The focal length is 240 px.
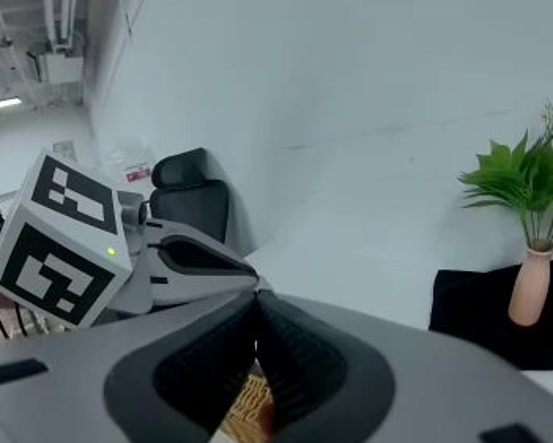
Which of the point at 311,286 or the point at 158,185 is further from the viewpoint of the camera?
the point at 158,185

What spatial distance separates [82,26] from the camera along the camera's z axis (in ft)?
5.551

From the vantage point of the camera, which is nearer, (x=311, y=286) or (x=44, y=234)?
(x=44, y=234)

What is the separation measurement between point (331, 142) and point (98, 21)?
284.6 centimetres

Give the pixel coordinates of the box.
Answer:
[249, 405]

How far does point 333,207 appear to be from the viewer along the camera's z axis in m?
0.612

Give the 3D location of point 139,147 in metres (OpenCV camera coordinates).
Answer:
(-0.926, -0.471, 1.400)

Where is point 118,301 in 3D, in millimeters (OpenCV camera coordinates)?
(-92, 51, 126)

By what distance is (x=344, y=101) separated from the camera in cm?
47.5

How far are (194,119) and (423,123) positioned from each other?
86.3cm

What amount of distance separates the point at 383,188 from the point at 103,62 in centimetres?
284.4

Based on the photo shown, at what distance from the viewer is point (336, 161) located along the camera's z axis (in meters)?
0.553

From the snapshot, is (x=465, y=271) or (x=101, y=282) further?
(x=465, y=271)

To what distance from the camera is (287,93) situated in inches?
22.19

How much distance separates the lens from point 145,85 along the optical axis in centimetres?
116.4

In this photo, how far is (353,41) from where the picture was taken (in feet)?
1.303

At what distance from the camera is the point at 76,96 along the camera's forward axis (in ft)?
10.091

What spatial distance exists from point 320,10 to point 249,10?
25.3 centimetres
